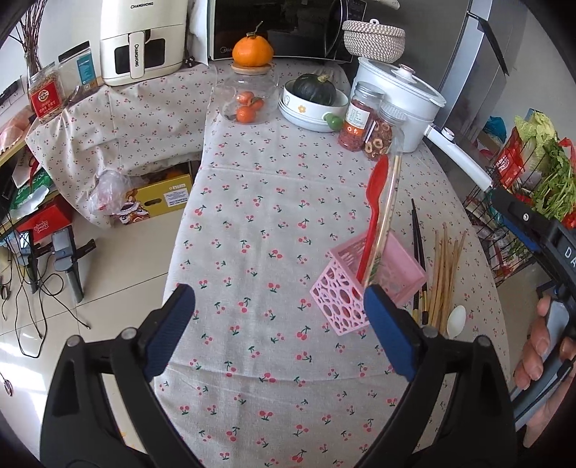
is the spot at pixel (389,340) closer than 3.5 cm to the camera no
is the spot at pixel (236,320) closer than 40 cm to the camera yes
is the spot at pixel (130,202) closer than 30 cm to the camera no
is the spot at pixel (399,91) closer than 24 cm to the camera no
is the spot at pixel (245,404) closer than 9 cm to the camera no
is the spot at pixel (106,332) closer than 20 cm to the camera no
